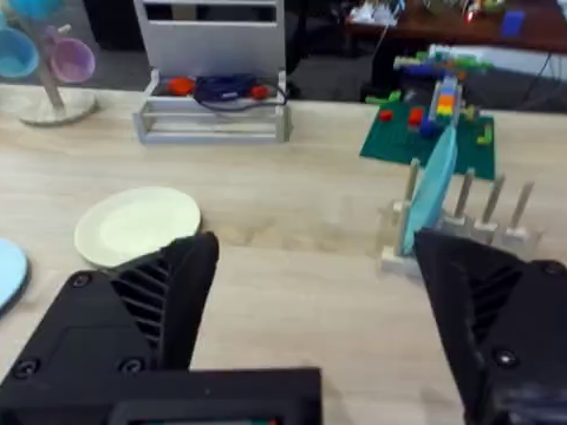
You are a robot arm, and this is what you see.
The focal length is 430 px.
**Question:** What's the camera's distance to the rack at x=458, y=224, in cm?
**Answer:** Around 40.7 cm

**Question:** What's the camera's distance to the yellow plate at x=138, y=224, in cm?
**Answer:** Around 43.1 cm

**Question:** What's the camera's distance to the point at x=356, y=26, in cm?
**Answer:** Around 128.1 cm

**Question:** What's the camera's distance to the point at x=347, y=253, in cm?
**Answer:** Around 40.0 cm

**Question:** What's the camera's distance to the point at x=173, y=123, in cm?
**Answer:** Around 57.0 cm

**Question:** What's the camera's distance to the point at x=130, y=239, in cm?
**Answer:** Around 41.6 cm

